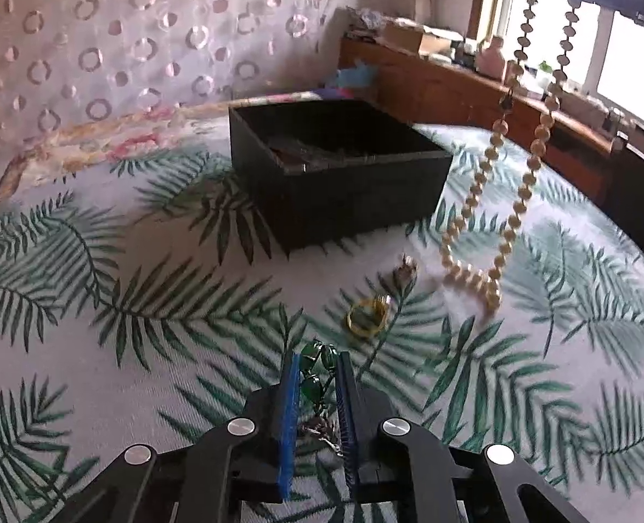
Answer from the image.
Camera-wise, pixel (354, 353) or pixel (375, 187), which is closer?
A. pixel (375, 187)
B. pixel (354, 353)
B.
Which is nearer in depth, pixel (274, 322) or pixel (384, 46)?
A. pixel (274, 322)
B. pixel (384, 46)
A.
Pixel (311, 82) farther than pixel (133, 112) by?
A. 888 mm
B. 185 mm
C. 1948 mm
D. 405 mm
D.
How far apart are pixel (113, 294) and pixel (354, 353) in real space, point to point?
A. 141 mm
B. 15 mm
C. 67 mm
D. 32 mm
A.
